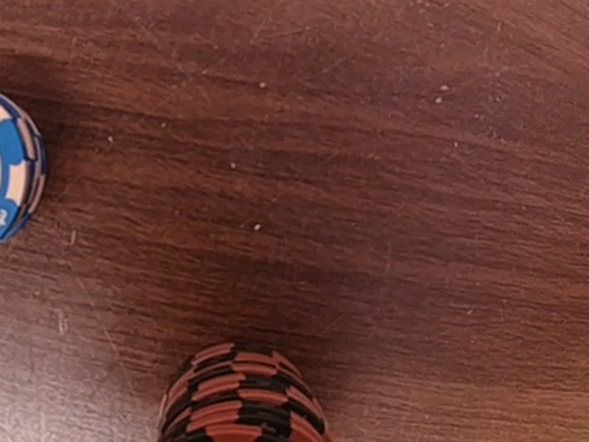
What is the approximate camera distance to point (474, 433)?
141 millimetres

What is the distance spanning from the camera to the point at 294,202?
0.419ft

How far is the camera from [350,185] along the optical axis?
0.130m

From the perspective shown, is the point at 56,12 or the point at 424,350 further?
the point at 424,350

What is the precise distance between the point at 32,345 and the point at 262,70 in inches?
3.63

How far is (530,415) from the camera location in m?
0.145

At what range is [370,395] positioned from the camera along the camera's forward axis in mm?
135

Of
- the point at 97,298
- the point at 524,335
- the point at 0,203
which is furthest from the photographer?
the point at 524,335

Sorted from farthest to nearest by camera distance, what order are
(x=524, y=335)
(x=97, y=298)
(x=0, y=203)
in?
(x=524, y=335) > (x=97, y=298) > (x=0, y=203)

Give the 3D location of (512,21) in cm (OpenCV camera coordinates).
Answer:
(6.5, -5.9, 13.5)

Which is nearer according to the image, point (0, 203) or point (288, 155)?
point (0, 203)

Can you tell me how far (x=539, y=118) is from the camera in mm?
138

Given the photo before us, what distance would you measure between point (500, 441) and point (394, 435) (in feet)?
0.125

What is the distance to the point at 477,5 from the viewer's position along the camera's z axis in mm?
133

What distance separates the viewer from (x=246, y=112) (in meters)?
0.124

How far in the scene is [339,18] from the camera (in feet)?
0.416

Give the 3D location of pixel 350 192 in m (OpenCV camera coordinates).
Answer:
(0.014, -0.007, 0.130)

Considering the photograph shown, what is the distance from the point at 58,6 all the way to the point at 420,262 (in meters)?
0.116

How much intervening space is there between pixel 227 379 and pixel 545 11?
0.454 ft

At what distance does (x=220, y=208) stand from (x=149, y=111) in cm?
3.0

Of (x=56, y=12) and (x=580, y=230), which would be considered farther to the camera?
(x=580, y=230)

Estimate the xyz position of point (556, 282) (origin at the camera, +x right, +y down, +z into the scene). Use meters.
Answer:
(0.080, 0.018, 0.143)

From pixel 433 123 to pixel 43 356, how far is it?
12.0cm
